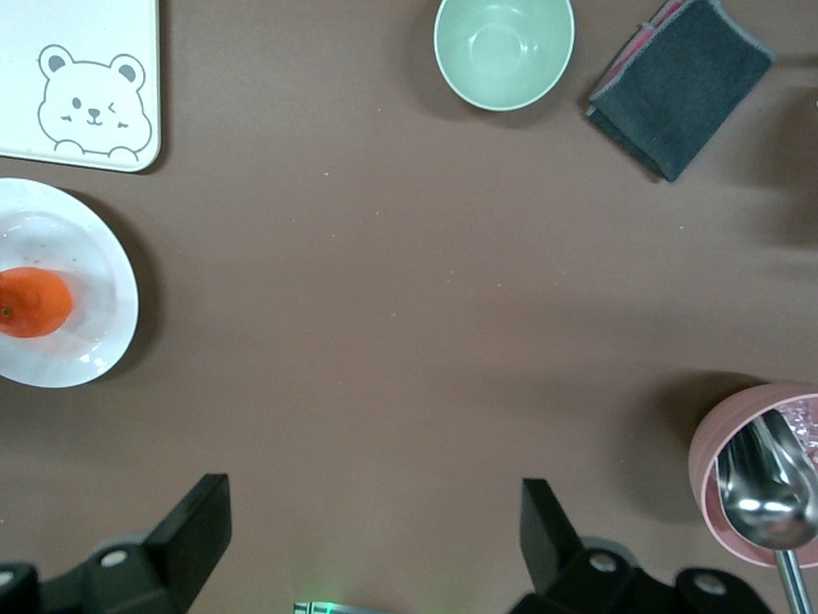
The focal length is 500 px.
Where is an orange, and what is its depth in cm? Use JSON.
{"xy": [35, 299], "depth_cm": 49.8}
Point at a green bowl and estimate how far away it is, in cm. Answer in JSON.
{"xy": [501, 50], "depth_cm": 46.4}
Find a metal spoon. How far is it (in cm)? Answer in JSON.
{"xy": [768, 480], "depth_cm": 51.3}
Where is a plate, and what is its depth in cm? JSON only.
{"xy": [49, 230], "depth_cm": 52.7}
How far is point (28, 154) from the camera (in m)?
0.51
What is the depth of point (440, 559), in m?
0.63
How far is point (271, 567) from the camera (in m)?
0.64
